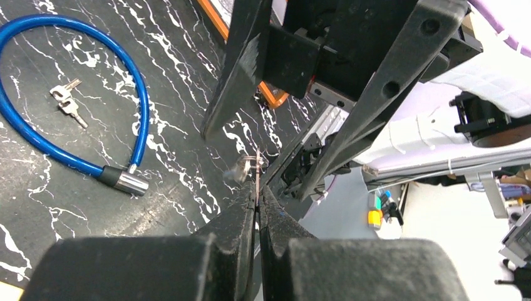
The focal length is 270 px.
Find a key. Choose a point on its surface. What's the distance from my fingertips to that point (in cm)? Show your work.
Where the fingertips would meet: at (256, 185), depth: about 14.9 cm
Key: at (59, 92), depth: about 33.6 cm
Forward = object depth - fingertip depth = 33.6 - 14.9 = 18.7 cm
Right of the fingertips: about -25.0 cm
Down from the fingertips: about -9.4 cm
Total distance = sqrt(forward^2 + right^2 + down^2) = sqrt(18.7^2 + (-25.0)^2 + (-9.4)^2) = 32.6 cm
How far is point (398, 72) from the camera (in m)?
0.136
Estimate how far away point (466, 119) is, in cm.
40.8
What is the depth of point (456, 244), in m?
2.350
